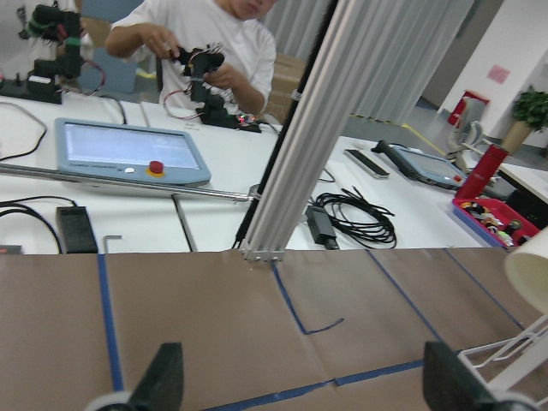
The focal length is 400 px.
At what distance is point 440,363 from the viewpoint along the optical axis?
0.431 feet

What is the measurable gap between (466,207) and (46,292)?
1.202 meters

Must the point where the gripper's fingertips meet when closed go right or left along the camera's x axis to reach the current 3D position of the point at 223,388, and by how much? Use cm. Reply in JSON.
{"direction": "left", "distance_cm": 7.0}

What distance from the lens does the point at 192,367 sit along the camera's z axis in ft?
1.464

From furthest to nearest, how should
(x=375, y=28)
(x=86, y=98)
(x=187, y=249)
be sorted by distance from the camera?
(x=86, y=98), (x=187, y=249), (x=375, y=28)

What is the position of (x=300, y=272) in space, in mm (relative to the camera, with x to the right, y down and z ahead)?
(40, 107, 647)

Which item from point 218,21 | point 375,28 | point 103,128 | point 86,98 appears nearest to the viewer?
point 375,28

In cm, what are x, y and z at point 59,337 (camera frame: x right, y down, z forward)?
(-22.9, 13.8, 41.8)

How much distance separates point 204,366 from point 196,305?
8.6 cm

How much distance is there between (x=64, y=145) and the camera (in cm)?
77.3

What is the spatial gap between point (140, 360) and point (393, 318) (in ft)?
1.305

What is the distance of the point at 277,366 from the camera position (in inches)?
19.21

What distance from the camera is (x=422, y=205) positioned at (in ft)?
4.086

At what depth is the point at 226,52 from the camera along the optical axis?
1.505 meters

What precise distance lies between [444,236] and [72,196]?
945 mm

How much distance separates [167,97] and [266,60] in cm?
57.1

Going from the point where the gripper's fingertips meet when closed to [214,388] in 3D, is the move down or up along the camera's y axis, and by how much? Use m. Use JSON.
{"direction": "down", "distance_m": 0.142}

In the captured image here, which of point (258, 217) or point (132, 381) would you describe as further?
point (258, 217)

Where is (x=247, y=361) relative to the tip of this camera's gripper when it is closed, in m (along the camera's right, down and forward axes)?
(-0.047, 0.129, 0.318)

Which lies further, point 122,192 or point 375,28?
point 122,192

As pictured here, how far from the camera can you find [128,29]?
1.121 m

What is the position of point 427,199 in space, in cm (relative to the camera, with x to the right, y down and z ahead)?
(49.4, -2.4, 129.6)

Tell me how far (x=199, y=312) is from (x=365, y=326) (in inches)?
10.04

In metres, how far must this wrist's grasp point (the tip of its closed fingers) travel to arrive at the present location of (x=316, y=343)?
0.402

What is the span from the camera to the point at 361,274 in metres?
0.707

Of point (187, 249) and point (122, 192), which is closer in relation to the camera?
point (187, 249)

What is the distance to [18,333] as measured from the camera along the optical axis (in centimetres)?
40.6
